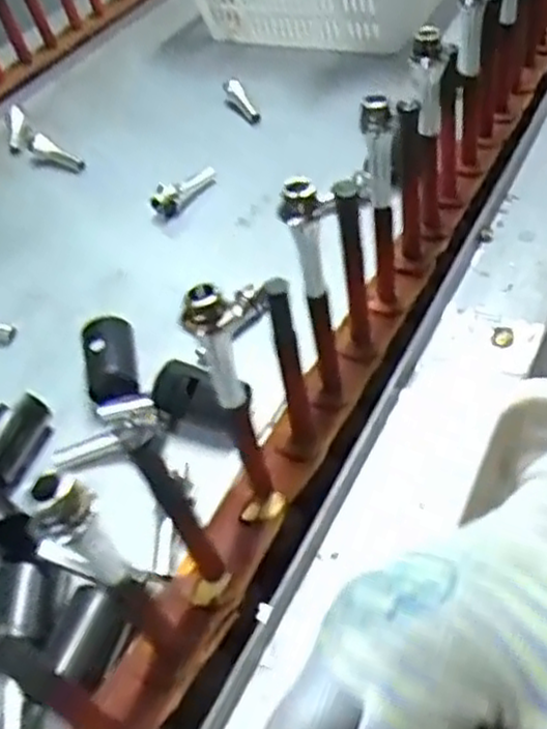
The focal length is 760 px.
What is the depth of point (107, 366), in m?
0.595
